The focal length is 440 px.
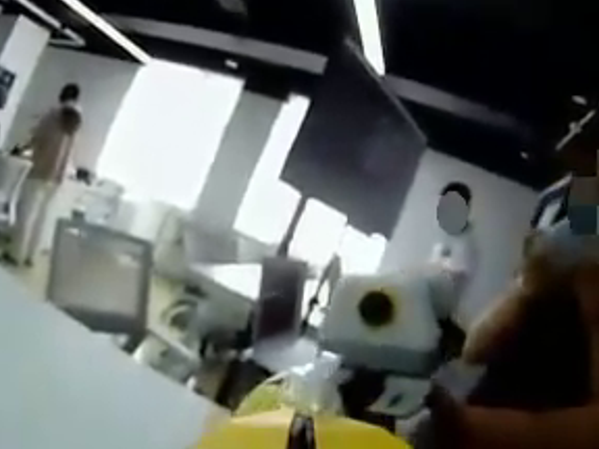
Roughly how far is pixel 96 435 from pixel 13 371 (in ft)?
0.693

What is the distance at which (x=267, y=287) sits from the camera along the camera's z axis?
3.496 feet

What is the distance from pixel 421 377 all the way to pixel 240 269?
2858 mm

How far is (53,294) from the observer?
1325 millimetres

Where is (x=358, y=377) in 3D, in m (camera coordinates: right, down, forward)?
(0.036, 0.094, 0.258)

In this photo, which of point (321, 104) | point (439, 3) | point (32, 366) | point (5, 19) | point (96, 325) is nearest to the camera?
point (32, 366)

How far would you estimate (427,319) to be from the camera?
24.8 cm

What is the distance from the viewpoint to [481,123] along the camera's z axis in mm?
3861

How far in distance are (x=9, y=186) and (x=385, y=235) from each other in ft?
9.350

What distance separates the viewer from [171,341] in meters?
1.586

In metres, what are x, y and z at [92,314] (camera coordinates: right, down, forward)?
(-0.743, 0.331, 1.442)

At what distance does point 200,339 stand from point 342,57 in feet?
6.258

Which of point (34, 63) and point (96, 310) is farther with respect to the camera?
point (34, 63)

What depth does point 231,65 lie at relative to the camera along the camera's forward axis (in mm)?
5310

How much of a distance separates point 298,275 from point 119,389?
0.609 metres

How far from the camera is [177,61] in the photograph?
554.0 centimetres

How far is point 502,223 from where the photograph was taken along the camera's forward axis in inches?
170.05

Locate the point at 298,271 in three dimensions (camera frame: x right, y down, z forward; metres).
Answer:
(-0.003, 0.133, 1.249)

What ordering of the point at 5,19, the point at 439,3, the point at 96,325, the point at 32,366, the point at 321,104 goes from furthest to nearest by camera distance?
the point at 5,19 → the point at 439,3 → the point at 96,325 → the point at 321,104 → the point at 32,366

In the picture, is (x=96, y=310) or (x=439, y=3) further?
(x=439, y=3)

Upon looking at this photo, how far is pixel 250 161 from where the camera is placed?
5.278 m

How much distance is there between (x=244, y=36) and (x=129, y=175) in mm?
2393

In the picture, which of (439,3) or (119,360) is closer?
(119,360)
